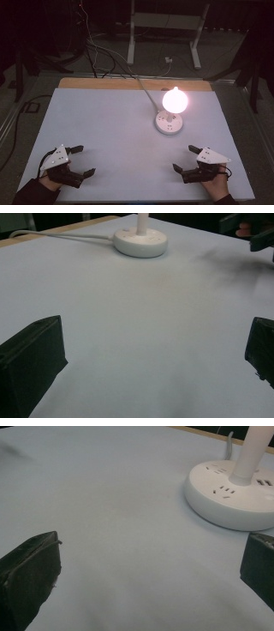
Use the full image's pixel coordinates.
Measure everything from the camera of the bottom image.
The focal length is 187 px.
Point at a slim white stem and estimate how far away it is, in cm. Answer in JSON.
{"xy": [251, 453], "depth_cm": 18.4}
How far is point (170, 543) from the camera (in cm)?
18.6
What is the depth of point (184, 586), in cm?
15.2
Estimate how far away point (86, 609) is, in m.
0.140
